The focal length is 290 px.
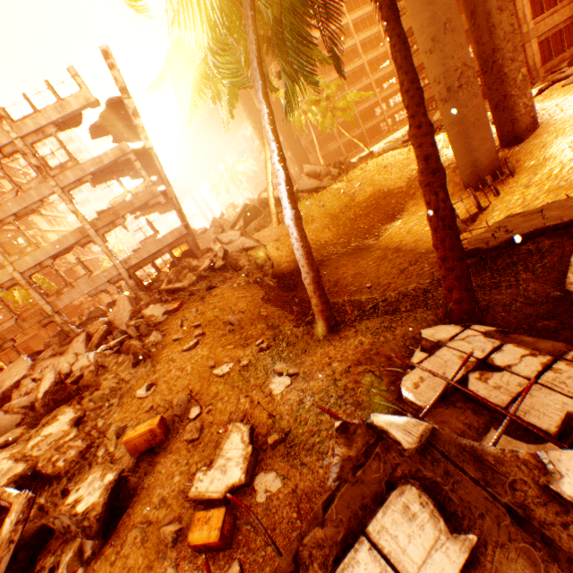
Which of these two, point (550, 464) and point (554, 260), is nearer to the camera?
point (550, 464)

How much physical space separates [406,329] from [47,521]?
7.92m

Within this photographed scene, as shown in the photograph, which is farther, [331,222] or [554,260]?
[331,222]

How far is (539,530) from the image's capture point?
6.36 ft

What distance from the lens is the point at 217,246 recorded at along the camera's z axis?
1591 centimetres

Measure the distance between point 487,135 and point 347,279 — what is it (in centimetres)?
938

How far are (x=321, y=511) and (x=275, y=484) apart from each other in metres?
1.94

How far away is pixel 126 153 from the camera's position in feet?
60.3

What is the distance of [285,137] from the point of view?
33906 millimetres

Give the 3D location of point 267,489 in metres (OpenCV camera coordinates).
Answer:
(-0.26, 2.74, 3.87)

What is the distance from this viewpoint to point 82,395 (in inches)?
333

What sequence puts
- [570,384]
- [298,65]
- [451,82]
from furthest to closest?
[451,82] > [298,65] > [570,384]

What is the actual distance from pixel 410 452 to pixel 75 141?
10374 cm

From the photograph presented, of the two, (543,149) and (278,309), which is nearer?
(278,309)

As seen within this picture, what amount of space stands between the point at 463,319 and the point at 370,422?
332 centimetres

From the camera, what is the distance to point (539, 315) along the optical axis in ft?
15.9

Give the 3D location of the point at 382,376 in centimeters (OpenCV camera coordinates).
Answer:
(156, 146, 464)

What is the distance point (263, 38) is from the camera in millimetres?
10852

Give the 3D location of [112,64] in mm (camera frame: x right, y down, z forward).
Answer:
(-10703, -13620, 17609)

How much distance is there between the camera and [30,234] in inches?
1606

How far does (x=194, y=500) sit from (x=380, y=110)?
193 ft

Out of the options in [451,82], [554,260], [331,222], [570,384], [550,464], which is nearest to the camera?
[550,464]

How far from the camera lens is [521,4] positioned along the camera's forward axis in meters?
18.8
